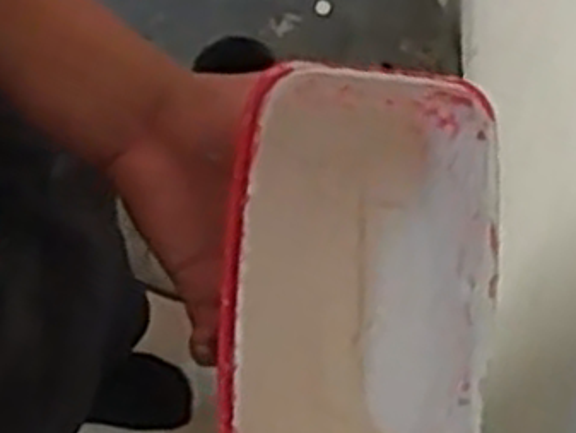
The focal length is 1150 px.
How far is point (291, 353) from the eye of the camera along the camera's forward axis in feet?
1.588

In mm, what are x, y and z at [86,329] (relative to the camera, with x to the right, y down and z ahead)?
(-111, 62, 630)

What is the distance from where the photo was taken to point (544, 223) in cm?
83.9

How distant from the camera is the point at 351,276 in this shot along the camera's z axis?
19.39 inches

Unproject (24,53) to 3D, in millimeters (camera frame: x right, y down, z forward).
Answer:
(-114, -70, 496)

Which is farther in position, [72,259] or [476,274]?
[72,259]

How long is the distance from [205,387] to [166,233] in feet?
3.445

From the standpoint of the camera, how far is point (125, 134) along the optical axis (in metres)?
0.509

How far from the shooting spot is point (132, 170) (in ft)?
1.687

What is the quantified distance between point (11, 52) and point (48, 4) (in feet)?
0.088

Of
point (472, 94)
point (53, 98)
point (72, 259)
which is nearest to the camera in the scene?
point (472, 94)

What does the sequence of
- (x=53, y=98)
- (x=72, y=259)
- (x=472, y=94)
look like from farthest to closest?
1. (x=72, y=259)
2. (x=53, y=98)
3. (x=472, y=94)

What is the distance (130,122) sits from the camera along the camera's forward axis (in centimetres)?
50.9

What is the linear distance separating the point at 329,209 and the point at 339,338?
5.5cm

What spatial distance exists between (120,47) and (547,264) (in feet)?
1.378

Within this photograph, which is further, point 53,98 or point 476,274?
point 53,98

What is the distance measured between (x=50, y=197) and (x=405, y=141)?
0.653ft

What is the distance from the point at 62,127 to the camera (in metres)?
0.505

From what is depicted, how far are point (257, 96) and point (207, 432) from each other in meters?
1.133

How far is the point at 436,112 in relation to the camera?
46.8 centimetres

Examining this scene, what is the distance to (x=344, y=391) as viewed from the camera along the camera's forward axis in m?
0.477

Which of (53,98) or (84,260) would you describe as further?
(84,260)

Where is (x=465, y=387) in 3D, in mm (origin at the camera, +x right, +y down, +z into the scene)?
(68, 65, 444)
